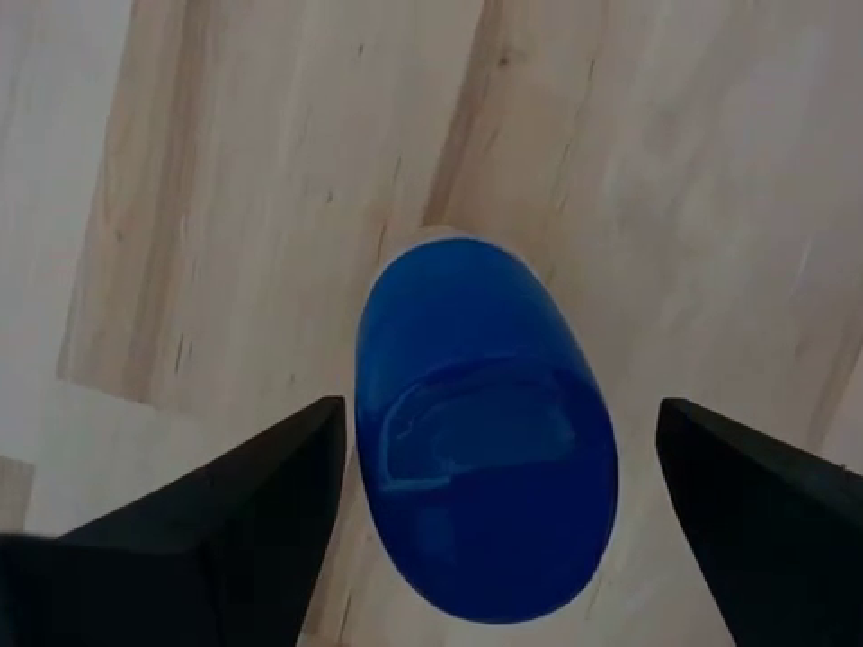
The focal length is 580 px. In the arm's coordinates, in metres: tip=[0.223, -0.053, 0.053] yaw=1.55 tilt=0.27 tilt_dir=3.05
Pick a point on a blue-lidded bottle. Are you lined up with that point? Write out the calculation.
Blue-lidded bottle: at (480, 441)
Going straight down, the gripper lands at: (512, 431)
Offset right in the picture ≈ -0.007 m
Offset up in the picture ≈ 0.006 m
Picture right, in the arm's axes = (cos(yaw), sin(yaw)) = (cos(1.55), sin(1.55)) = (0.021, 1.000)
Picture up, in the arm's axes = (-sin(yaw), cos(yaw)) = (-1.000, 0.021)
Move = offset right · picture right + offset up · picture up = -0.007 · (0.021, 1.000) + 0.006 · (-1.000, 0.021) = (-0.006, -0.007) m
New position = tip + move = (0.223, -0.053) + (-0.006, -0.007) = (0.217, -0.060) m
Distance to move = √((-0.006)² + (-0.007)²) = 0.009 m
Lined up (within 0.02 m)? 0.009 < 0.02, so yes
